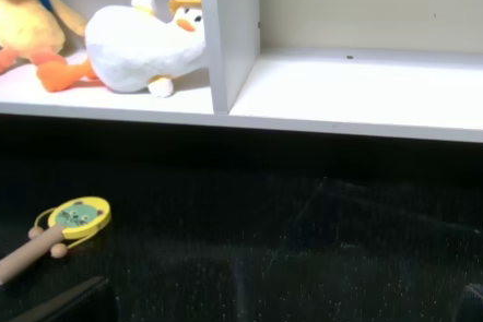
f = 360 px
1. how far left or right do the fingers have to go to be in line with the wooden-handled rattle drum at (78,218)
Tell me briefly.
My estimate is 189 mm left.
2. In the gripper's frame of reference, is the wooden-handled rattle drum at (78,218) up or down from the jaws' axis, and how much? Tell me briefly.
You'd move 109 mm down.
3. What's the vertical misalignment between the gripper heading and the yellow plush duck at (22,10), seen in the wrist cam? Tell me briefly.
A correction of 51 mm up.
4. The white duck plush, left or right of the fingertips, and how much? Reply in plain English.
126 mm left to line up with the white duck plush.
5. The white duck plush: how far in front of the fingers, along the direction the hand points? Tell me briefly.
It's 247 mm.
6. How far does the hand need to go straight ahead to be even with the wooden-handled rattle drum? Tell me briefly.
The wooden-handled rattle drum is 184 mm ahead.
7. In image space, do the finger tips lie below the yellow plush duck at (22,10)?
Yes.
